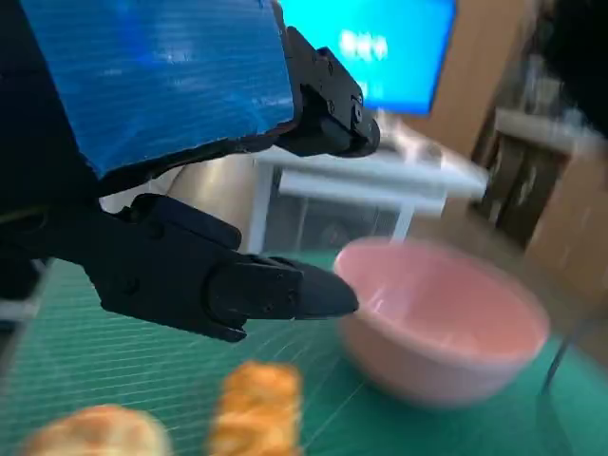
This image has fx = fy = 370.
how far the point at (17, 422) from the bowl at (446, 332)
~39 cm.
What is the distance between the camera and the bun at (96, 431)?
~22 cm.
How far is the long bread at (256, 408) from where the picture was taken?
~26 cm.
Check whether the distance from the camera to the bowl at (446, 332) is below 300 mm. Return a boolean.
False
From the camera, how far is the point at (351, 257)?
~41 cm.
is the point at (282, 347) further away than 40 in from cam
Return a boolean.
False
